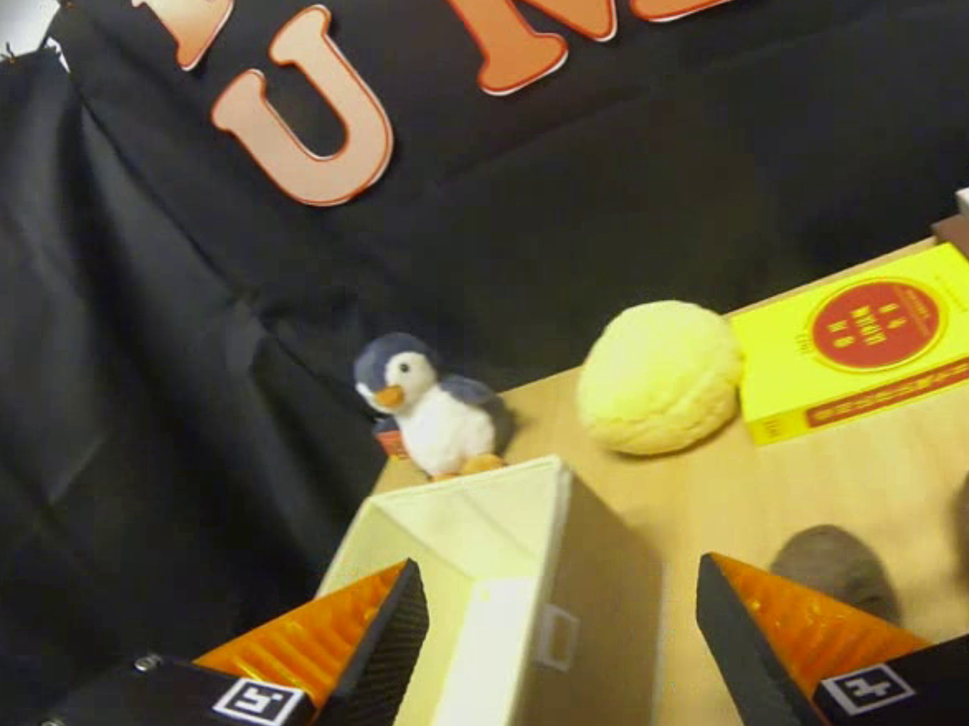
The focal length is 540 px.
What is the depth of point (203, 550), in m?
0.733
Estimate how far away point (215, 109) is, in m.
0.692
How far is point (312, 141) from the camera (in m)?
0.703
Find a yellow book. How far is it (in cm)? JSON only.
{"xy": [898, 330], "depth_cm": 42.9}
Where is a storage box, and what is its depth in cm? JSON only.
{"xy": [524, 718], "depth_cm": 18.7}
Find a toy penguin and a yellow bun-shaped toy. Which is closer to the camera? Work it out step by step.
Toy penguin: at (451, 413), depth ≈ 61.3 cm
Yellow bun-shaped toy: at (664, 360), depth ≈ 46.3 cm
Compare the depths: 46.3 < 61.3
Closer: yellow bun-shaped toy
